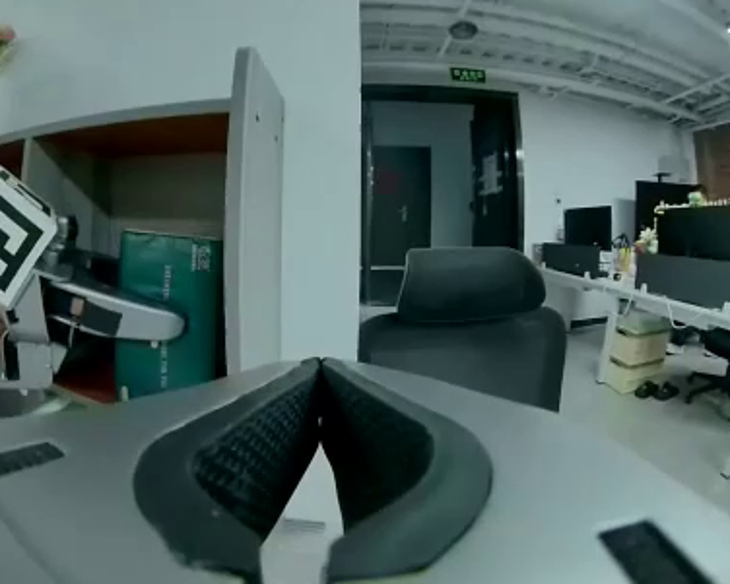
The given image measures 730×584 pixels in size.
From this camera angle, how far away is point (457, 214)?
3512mm

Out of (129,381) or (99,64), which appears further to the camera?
(99,64)

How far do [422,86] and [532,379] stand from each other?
325.3 cm

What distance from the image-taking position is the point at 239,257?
0.673ft

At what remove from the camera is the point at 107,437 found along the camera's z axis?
0.053 m

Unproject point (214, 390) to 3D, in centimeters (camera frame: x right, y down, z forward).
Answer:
(-4.5, 3.3, 8.5)

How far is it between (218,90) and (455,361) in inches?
27.99

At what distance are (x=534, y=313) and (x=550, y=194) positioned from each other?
10.027 feet

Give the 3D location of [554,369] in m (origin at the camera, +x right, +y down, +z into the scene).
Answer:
(0.501, 0.223, 0.744)

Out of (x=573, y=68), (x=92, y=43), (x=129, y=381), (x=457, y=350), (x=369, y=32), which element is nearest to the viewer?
(x=129, y=381)

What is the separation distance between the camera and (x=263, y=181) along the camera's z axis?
9.55 inches

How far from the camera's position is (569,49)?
198.1cm

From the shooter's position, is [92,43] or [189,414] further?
[92,43]

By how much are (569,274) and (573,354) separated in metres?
0.849

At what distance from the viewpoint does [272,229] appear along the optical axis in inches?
11.42

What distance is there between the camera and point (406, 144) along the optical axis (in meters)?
3.278

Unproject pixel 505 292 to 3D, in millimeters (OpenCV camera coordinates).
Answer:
(342, 9, 703)

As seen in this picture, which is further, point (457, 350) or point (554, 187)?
point (554, 187)

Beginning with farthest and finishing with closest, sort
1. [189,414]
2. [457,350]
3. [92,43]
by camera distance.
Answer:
[457,350], [92,43], [189,414]

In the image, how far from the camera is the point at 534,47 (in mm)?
2061

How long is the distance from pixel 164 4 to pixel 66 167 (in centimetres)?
29.5

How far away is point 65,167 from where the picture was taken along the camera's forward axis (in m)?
0.219

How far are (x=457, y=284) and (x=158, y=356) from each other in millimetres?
607
